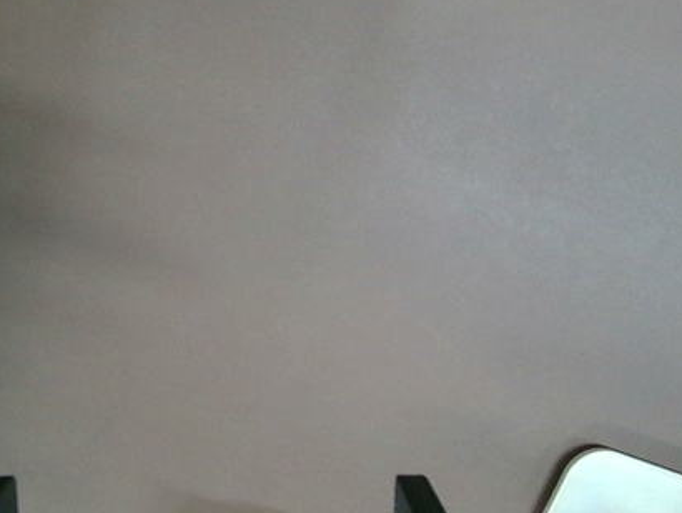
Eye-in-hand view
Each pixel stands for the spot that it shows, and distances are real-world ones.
Q: Based on this photo, what's the distance between the spot at (301,462) and the spot at (348,447)?
A: Roughly 4.2 centimeters.
Q: What is the depth value of the spot at (597,25)?
A: Roughly 50.3 centimeters.
Q: The spot at (353,423) — depth?
A: Roughly 54.7 centimeters.
